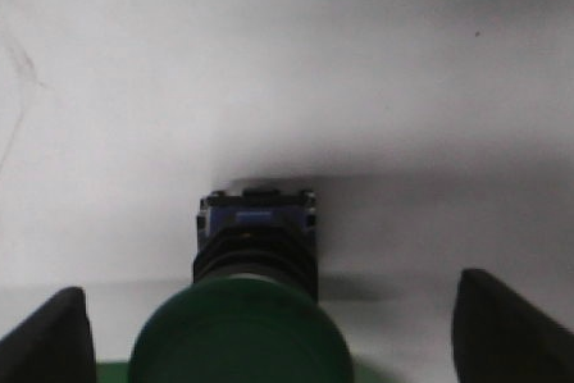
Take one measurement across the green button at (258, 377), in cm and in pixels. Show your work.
Real span ~ 3.7 cm
Opposite edges: (130, 377), (351, 377)
Span in pixels = 351 - 130 = 221 px
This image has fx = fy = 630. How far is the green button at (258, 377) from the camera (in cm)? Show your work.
Depth = focal length * real span / span in pixels = 630 * 3.7 / 221 = 10.5 cm
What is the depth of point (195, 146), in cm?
17.6
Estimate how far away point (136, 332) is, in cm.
18.5
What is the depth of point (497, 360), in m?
0.10
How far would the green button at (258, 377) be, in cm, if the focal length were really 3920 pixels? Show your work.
Depth = focal length * real span / span in pixels = 3920 * 3.7 / 221 = 65.6 cm
